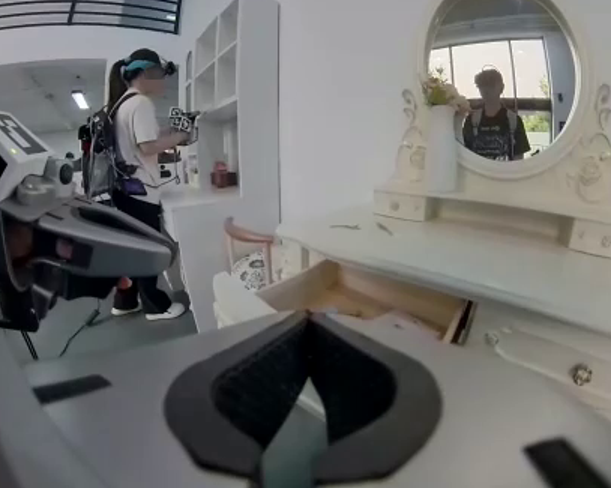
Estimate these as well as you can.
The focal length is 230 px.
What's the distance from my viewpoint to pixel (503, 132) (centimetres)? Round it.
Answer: 46 cm
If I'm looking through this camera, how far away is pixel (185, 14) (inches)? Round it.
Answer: 76 in
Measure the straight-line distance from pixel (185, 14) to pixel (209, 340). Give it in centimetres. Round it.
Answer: 394 cm
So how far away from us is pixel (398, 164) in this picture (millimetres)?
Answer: 704 mm
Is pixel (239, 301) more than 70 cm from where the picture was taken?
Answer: No
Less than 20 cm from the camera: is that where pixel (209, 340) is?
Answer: Yes
